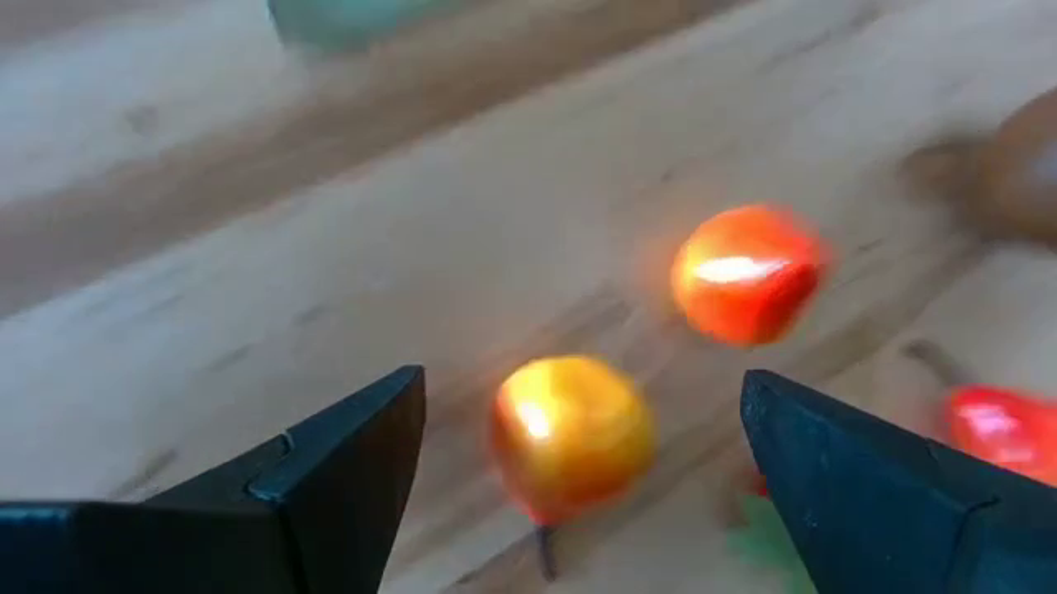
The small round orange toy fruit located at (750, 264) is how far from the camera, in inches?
The small round orange toy fruit located at (750, 264) has a depth from the camera of 4.3 in.
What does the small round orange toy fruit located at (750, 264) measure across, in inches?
To fit around the small round orange toy fruit located at (750, 264), the fingers should spread 1.1 in.
